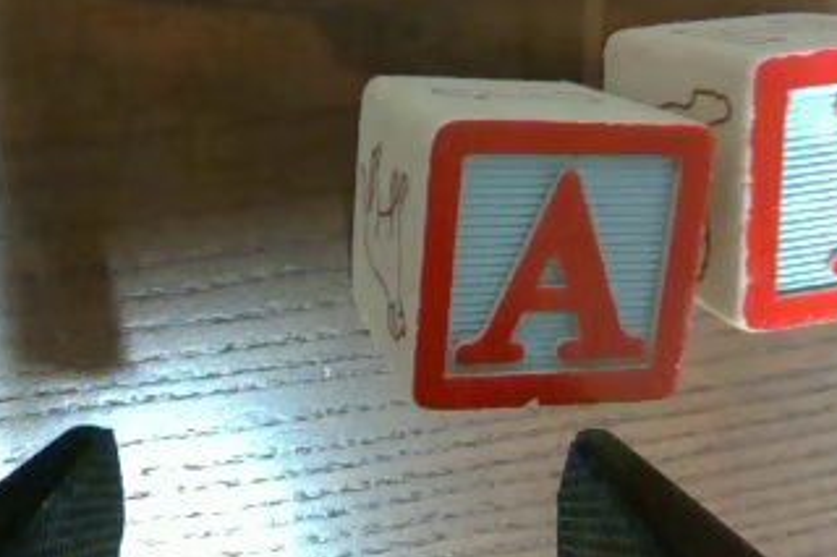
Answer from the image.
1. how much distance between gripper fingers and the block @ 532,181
about 41 millimetres
